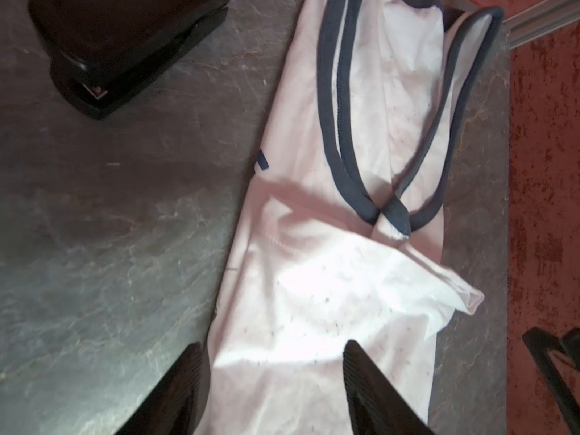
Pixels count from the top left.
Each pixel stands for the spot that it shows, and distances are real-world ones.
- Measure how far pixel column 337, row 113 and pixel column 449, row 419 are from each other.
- It's about 0.381 m.
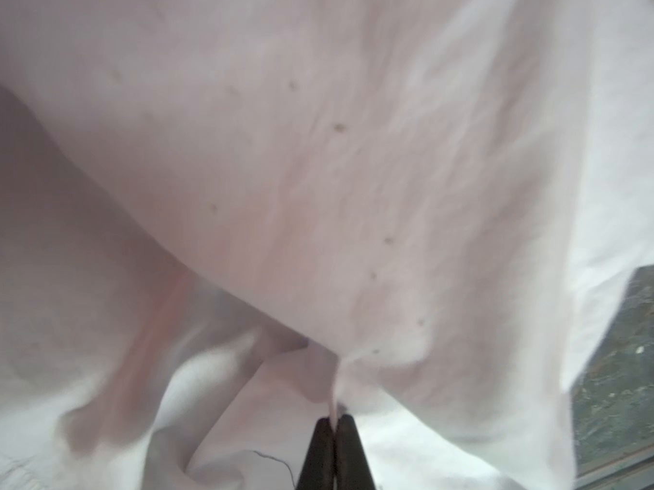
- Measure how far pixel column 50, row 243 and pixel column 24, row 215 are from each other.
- It's about 0.010 m.
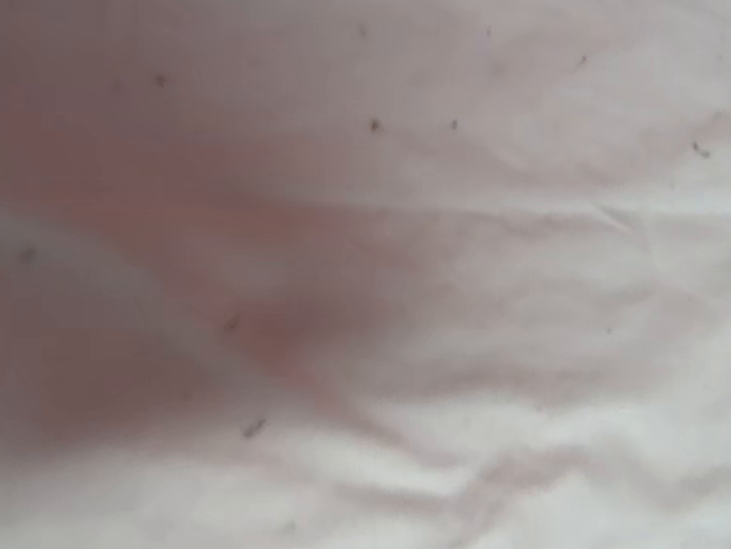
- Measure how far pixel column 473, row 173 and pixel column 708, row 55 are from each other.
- It's about 0.080 m.
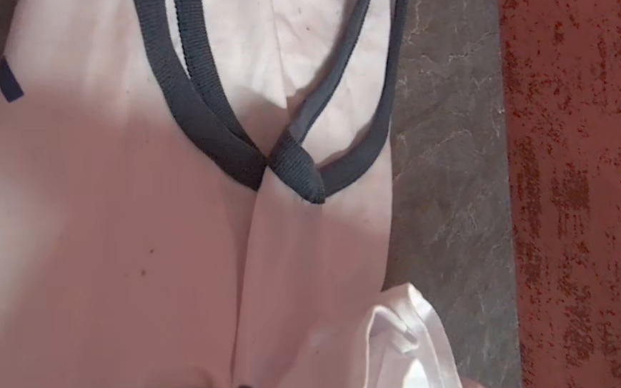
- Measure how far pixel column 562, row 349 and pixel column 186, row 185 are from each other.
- It's about 0.481 m.
